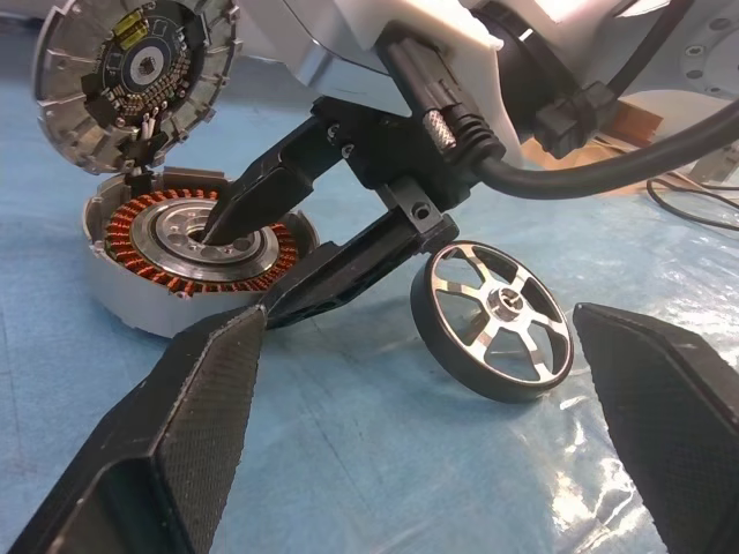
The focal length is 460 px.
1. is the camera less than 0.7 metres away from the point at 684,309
Yes.
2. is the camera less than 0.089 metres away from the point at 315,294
No.
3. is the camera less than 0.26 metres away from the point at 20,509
Yes.
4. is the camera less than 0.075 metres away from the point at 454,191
No.
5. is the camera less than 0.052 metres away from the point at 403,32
No.
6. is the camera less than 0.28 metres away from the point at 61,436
Yes.
